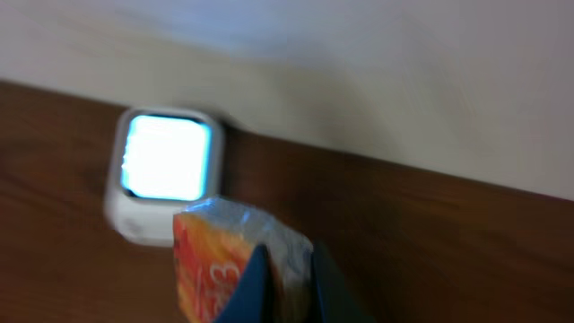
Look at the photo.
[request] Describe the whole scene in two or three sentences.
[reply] A blurry, dim view shows a dark brown surface meeting a pale, plain area along a slanted edge. A white rounded device with a brightly glowing square face sits on the brown surface, and an orange and whitish packet is in front of it. Dark gripper fingers reach in from the bottom of the picture.
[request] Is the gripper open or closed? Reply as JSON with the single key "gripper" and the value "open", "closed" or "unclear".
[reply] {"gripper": "open"}
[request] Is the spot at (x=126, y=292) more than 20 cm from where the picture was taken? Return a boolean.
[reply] True
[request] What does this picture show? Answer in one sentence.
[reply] It is a blurry close view of dark gripper fingers at an orange and whitish packet, with a white device that has a glowing square face on a brown surface behind it.
